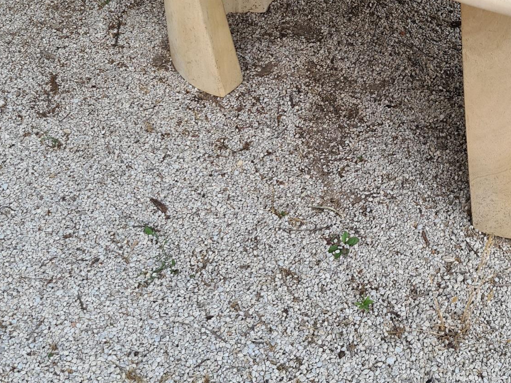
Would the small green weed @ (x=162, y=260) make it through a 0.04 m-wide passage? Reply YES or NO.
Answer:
NO
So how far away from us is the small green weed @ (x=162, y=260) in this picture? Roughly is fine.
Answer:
Around 2.6 m.
